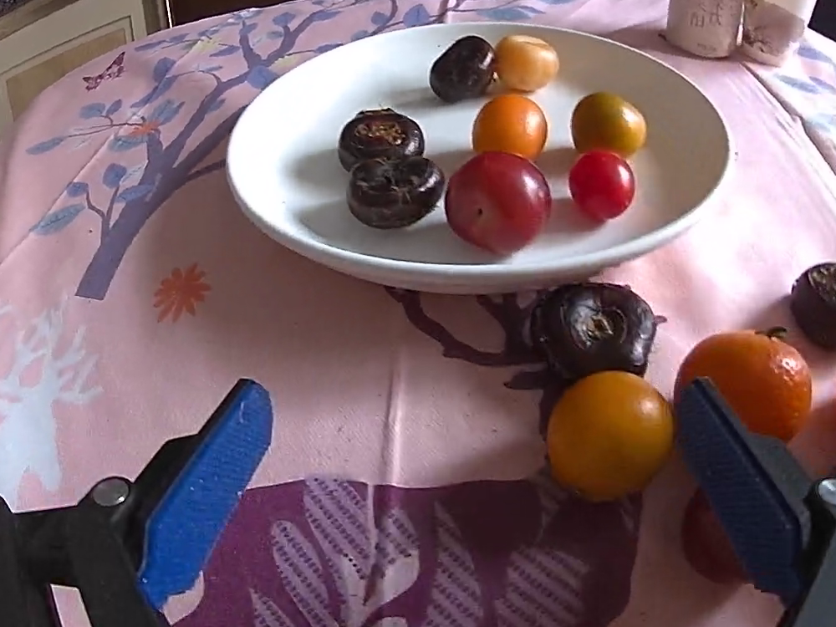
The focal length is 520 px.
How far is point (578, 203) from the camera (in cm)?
21.4
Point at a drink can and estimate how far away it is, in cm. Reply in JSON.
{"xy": [706, 2], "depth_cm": 35.0}
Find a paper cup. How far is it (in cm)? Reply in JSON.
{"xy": [779, 8], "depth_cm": 33.4}
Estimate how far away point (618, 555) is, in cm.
12.7
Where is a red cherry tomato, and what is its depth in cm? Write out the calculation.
Location: (602, 186)
Edge pixels: (586, 152), (618, 216)
Size in the image = √((618 - 586)² + (216 - 152)²) = 72 px
Physical size ≈ 3.0 cm
Depth = focal length × physical size / size in the image = 520 × 3.0 / 72 = 21.7 cm
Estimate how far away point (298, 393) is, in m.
0.17
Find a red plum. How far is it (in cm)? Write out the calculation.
Location: (499, 201)
Edge pixels: (451, 178), (543, 225)
Size in the image = √((543 - 451)² + (225 - 178)²) = 103 px
Physical size ≈ 3.9 cm
Depth = focal length × physical size / size in the image = 520 × 3.9 / 103 = 19.7 cm
